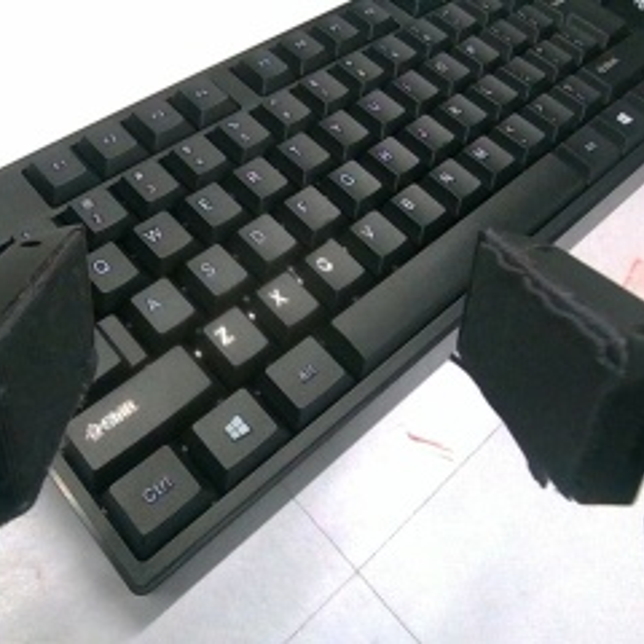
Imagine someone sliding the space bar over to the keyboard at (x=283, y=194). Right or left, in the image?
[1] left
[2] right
[1]
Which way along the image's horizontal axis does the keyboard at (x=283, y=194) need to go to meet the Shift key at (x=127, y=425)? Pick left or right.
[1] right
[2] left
[2]
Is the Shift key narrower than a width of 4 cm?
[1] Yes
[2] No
[1]
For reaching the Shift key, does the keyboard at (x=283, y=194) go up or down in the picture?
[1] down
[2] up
[1]
